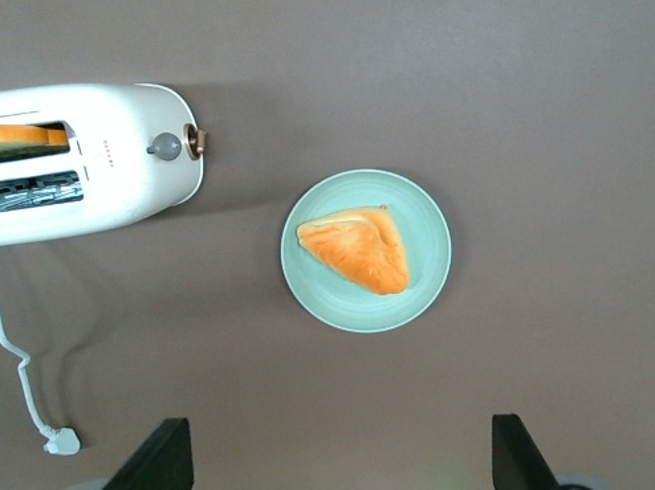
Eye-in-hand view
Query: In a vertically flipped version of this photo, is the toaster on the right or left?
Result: Left
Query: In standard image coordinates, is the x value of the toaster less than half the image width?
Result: Yes
